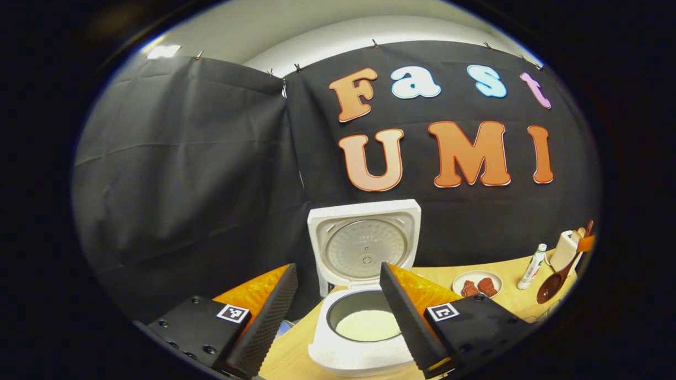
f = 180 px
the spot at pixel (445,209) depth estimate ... 25 inches
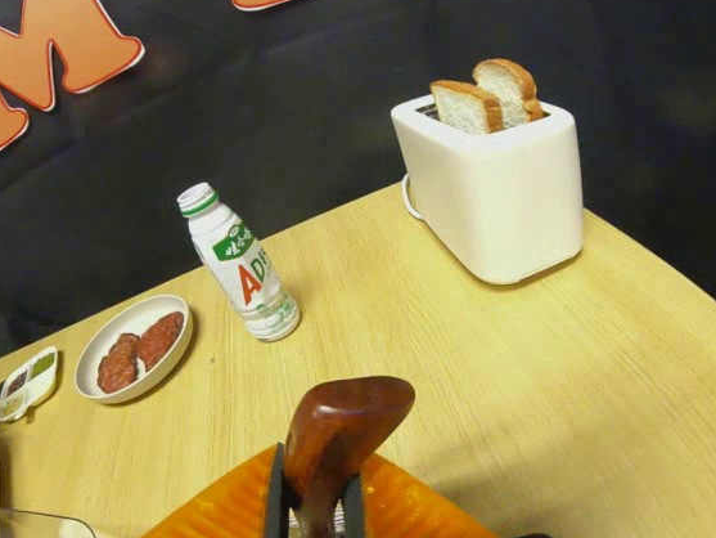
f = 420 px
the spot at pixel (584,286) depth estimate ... 13 inches
